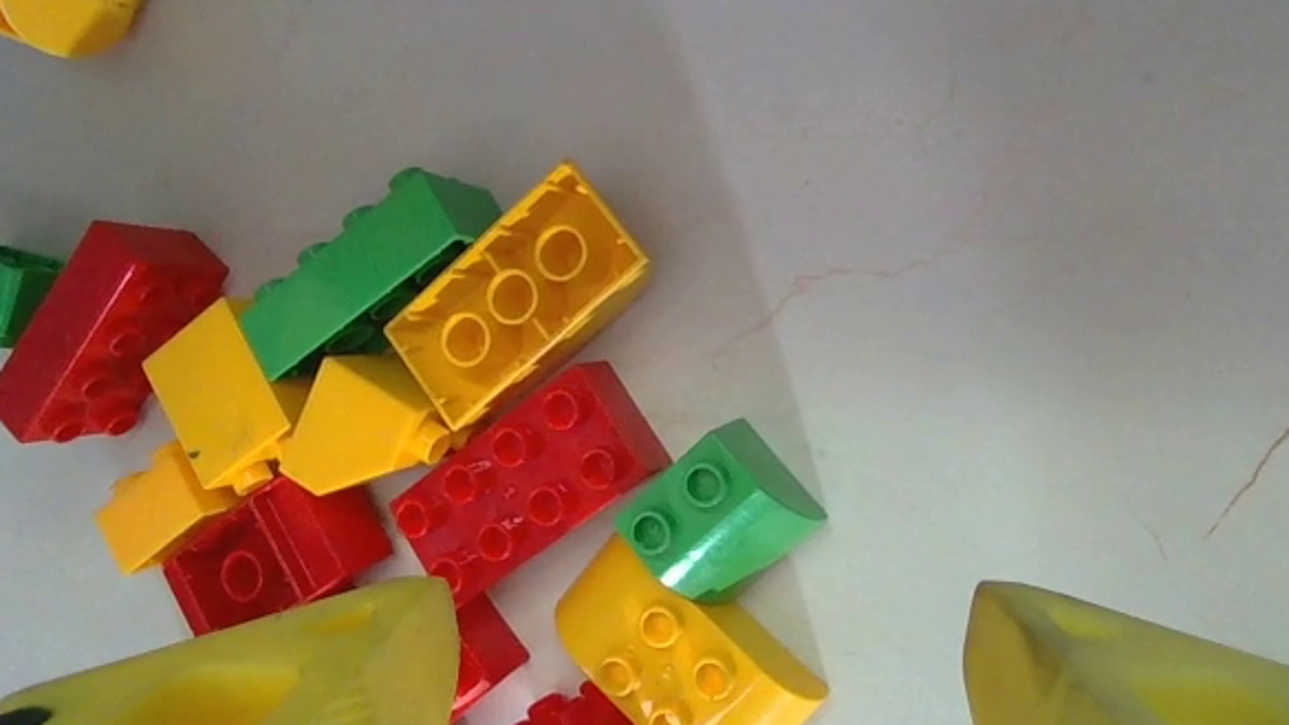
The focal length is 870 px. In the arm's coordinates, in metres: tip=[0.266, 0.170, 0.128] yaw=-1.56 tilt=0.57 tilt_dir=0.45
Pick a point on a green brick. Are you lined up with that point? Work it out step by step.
Green brick: at (717, 507)
Spot straight below the gripper: (838, 475)
Gap right in the image ≈ -0.022 m
Gap up in the image ≈ -0.004 m
Image right, in the arm's axes = (cos(yaw), sin(yaw)) = (cos(-1.56), sin(-1.56)) = (0.011, -1.000)
Image up, in the arm's axes = (-sin(yaw), cos(yaw)) = (1.000, 0.011)
Move = gap right × image right + gap up × image up = -0.022 × (0.011, -1.000) + (-0.004) × (1.000, 0.011) = (-0.004, 0.022) m
Goal = tip + move = (0.266, 0.170) + (-0.004, 0.022) = (0.262, 0.192) m
Distance to move = √((-0.004)² + 0.022²) = 0.022 m
Lined up (within 0.02 m)? 0.022 ≥ 0.02, so no
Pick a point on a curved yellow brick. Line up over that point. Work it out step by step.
Curved yellow brick: at (681, 657)
Spot straight below the gripper: (838, 475)
Gap right in the image ≈ -0.033 m
Gap up in the image ≈ -0.040 m
Image right, in the arm's axes = (cos(yaw), sin(yaw)) = (cos(-1.56), sin(-1.56)) = (0.011, -1.000)
Image up, in the arm's axes = (-sin(yaw), cos(yaw)) = (1.000, 0.011)
Move = gap right × image right + gap up × image up = -0.033 × (0.011, -1.000) + (-0.040) × (1.000, 0.011) = (-0.040, 0.033) m
Goal = tip + move = (0.266, 0.170) + (-0.040, 0.033) = (0.226, 0.203) m
Distance to move = √((-0.040)² + 0.033²) = 0.052 m
Lined up before the move (within 0.02 m)? 0.052 ≥ 0.02, so no
